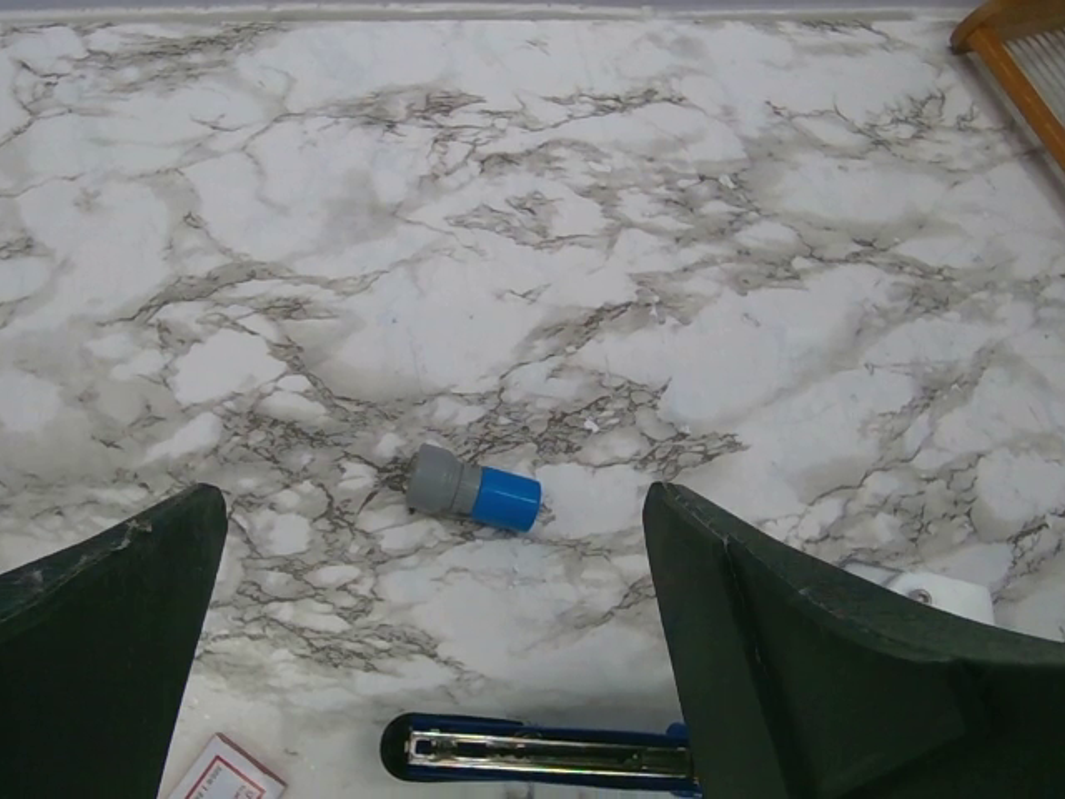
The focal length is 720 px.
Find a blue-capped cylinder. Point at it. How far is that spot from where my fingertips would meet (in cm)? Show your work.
Where the fingertips would meet: at (437, 499), depth ≈ 14.9 cm
Blue-capped cylinder: at (453, 486), depth ≈ 35.1 cm
Forward = object depth − fingertip depth = 35.1 − 14.9 = 20.2 cm
Right of the fingertips ≈ -0.2 cm
Down from the fingertips ≈ 2.0 cm
Distance = √(forward² + right² + down²) = √(20.2² + (-0.2)² + 2.0²) = 20.3 cm
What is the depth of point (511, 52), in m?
0.494
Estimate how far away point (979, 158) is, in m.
0.516
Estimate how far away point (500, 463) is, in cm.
38.8
